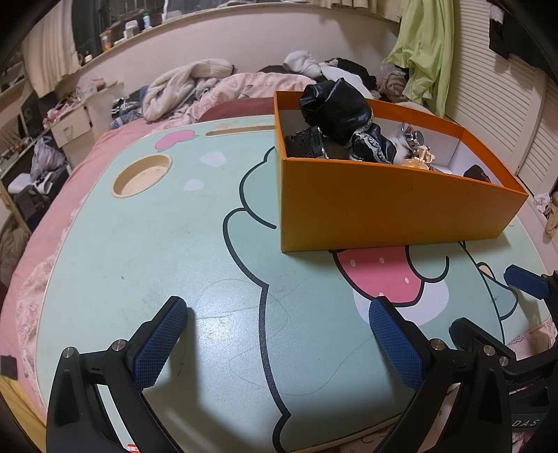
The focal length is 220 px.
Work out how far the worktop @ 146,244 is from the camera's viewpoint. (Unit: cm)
About 14.1 cm

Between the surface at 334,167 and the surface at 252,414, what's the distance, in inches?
About 4.7 in

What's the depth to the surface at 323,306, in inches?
About 4.5 in

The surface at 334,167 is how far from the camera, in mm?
About 83 mm

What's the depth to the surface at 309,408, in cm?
About 7.8 cm

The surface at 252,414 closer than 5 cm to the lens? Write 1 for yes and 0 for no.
0

